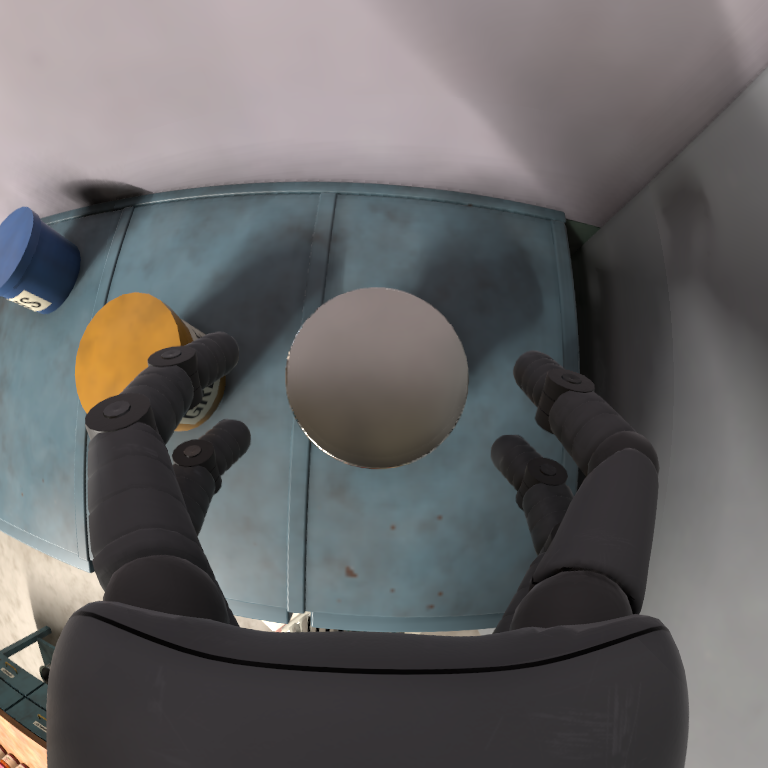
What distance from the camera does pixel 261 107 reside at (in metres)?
0.154

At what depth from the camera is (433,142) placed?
0.183m

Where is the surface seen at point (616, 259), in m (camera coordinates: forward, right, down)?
(0.223, 0.170, -0.091)

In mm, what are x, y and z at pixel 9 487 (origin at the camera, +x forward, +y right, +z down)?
(184, -312, 86)

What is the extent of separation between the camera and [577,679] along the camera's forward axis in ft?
0.080

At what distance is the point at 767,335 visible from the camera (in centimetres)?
9.9

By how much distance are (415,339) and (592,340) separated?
0.190 meters

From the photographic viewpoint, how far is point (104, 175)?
187mm

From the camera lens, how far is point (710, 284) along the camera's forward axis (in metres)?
0.135

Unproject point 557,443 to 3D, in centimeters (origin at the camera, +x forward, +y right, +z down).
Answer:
(20.9, 10.7, 3.7)

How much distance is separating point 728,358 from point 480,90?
18.1 cm

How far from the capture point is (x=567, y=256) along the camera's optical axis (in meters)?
0.225

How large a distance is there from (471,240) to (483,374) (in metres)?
0.089

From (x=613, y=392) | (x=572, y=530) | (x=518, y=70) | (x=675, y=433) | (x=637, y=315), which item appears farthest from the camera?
(x=613, y=392)

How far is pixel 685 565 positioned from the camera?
0.134 m

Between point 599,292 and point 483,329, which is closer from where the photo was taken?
point 483,329

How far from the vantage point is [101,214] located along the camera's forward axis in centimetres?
21.8

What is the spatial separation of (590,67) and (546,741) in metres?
0.215

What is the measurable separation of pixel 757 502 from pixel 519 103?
224 mm

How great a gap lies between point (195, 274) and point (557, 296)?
24.0 centimetres

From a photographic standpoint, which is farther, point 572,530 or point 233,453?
point 233,453

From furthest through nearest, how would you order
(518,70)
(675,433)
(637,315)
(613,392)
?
(613,392), (637,315), (675,433), (518,70)
